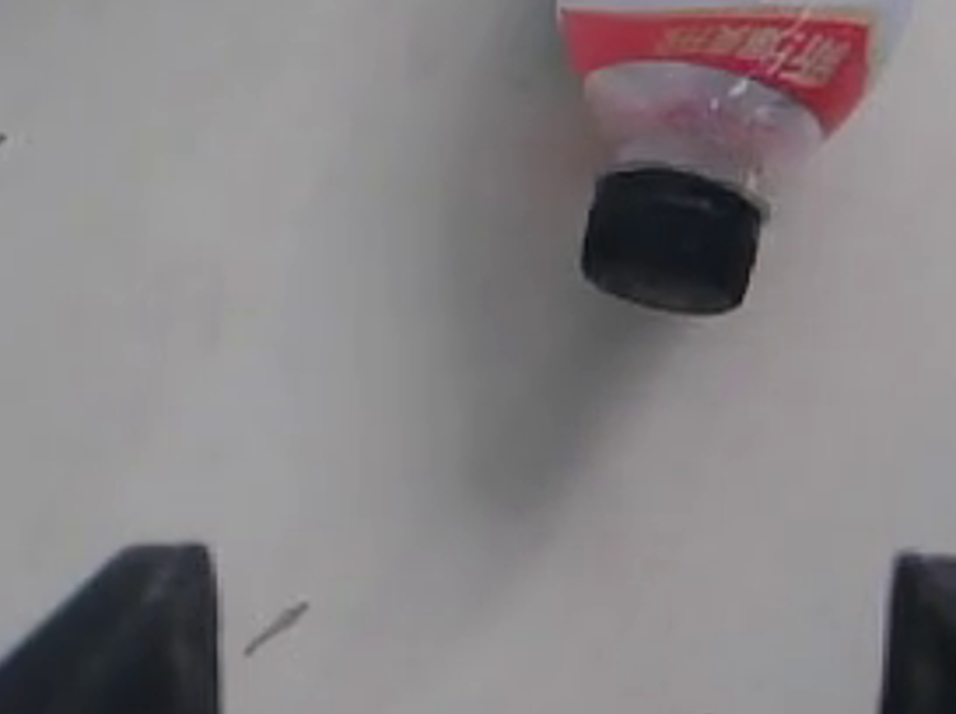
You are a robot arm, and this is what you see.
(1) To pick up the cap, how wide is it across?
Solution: 0.030 m
